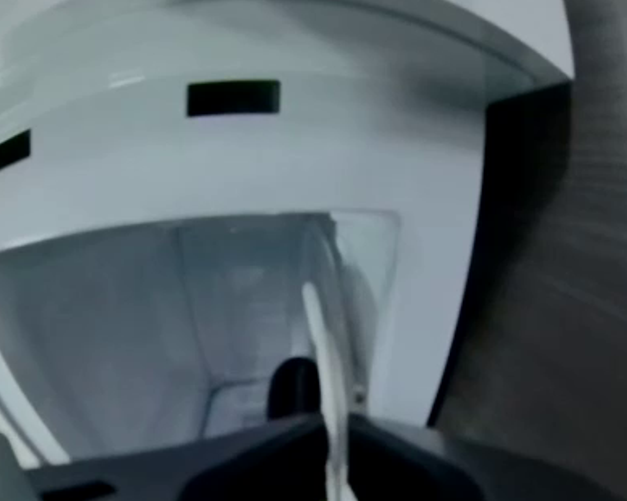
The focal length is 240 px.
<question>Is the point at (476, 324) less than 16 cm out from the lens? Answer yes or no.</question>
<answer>Yes</answer>
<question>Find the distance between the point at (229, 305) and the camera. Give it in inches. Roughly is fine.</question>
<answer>The depth is 14 in.</answer>
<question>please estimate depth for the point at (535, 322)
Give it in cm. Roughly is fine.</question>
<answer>It's roughly 6 cm from the lens.</answer>
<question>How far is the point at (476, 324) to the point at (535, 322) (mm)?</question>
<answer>Close to 30 mm.</answer>
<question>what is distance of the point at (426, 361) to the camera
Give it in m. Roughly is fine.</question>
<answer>0.09 m, roughly.</answer>
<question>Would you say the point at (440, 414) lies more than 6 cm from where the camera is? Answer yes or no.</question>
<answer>Yes</answer>
